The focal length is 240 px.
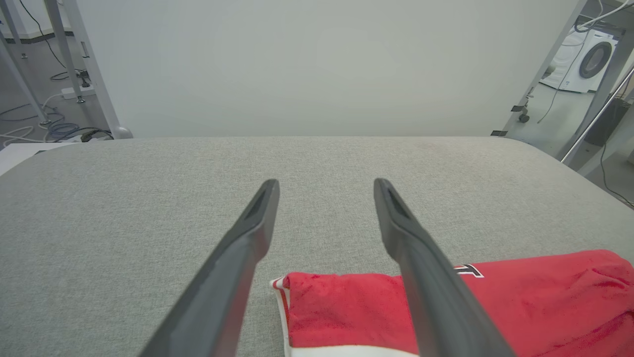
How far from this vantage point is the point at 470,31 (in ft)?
1.998

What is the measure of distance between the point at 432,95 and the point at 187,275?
0.743 meters

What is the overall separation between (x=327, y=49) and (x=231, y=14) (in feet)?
0.753

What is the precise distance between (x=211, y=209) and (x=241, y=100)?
0.434 meters

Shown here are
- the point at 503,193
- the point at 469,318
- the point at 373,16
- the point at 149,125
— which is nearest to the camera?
the point at 469,318

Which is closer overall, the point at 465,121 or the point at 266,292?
the point at 266,292

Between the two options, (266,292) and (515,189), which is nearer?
(266,292)

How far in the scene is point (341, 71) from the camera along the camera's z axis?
0.636 m

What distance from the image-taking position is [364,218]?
1.006 feet

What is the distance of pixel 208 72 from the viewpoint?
0.595m

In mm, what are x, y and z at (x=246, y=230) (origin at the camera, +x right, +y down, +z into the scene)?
(-22, 19, 76)

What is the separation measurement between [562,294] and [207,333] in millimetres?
367

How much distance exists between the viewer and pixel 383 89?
2.227 feet

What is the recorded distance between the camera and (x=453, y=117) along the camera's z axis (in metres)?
0.770

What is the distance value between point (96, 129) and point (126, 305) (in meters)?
1.133

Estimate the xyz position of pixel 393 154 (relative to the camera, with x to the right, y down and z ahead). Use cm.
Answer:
(14.2, -2.7, 44.9)

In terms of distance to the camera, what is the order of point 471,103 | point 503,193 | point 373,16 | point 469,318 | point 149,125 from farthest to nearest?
point 471,103, point 149,125, point 373,16, point 503,193, point 469,318

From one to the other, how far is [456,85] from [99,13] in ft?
2.965

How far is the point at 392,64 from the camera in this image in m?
0.641

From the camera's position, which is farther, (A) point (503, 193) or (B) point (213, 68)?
(B) point (213, 68)

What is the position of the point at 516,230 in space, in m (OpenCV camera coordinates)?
(0.276, 0.086, 0.326)

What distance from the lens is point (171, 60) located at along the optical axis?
0.566 metres

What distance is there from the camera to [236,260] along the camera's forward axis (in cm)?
6.8
